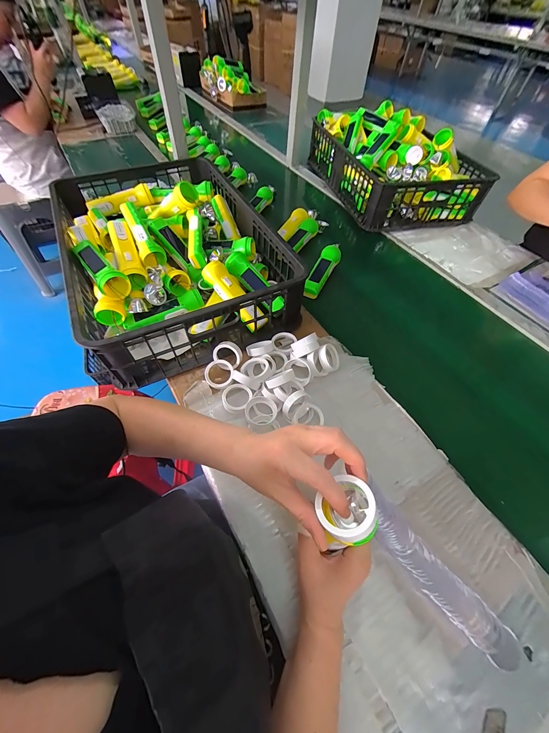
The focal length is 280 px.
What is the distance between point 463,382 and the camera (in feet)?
2.44

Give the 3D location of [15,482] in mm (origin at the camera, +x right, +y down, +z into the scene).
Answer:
(-170, 76, 183)

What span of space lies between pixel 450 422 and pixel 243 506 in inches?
24.85

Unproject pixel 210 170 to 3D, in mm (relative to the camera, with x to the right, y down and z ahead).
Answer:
(-155, -472, 672)

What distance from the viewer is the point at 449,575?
14.23 inches

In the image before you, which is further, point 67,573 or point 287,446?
point 287,446

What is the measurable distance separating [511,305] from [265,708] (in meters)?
0.79

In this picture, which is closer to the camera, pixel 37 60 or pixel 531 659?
pixel 531 659

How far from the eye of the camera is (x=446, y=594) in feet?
1.15

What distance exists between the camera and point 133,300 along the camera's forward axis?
1.643ft

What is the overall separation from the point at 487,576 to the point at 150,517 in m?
0.43

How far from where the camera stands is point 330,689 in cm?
27.4

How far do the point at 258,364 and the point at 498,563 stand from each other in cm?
45.3

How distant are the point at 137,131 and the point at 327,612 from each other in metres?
1.25

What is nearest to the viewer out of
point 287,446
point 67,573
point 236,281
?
point 67,573

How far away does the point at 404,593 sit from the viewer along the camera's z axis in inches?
13.99

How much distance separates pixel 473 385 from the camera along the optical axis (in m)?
0.74

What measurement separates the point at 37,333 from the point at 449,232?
1.74 meters

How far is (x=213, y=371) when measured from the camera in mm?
520

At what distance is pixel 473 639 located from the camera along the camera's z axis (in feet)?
1.08

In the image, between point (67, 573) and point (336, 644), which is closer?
point (67, 573)

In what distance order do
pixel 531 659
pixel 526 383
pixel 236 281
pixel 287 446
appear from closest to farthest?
pixel 287 446, pixel 531 659, pixel 236 281, pixel 526 383

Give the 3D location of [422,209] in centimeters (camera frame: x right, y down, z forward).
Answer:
(39.4, -41.7, 74.1)
